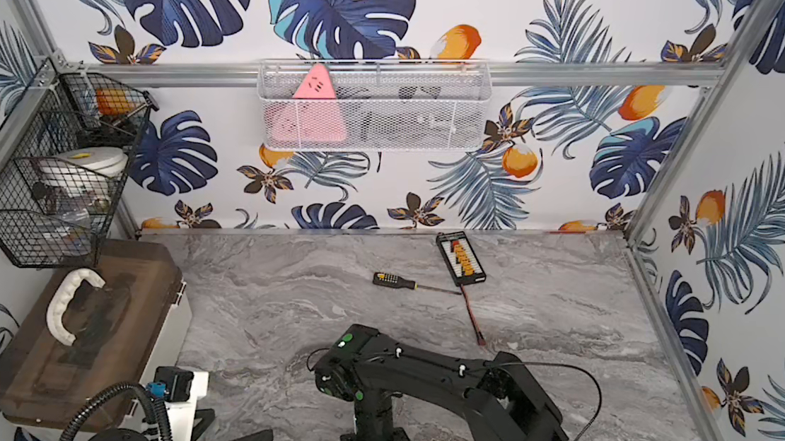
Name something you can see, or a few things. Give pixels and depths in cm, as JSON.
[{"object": "brown translucent tool case", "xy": [96, 325], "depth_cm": 84.1}, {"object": "red black cable", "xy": [467, 297], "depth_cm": 111.1}, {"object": "black screwdriver bit case", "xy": [465, 266], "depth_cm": 114.8}, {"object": "black yellow screwdriver", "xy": [379, 277], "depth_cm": 111.7}]
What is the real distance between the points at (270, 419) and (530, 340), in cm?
52.7
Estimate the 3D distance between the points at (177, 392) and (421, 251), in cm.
78.3
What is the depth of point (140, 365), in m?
0.848
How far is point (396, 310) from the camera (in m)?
1.096
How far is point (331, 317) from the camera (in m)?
1.085
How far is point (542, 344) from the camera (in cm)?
104.5
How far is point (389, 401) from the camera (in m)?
0.774
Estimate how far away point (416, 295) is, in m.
1.124
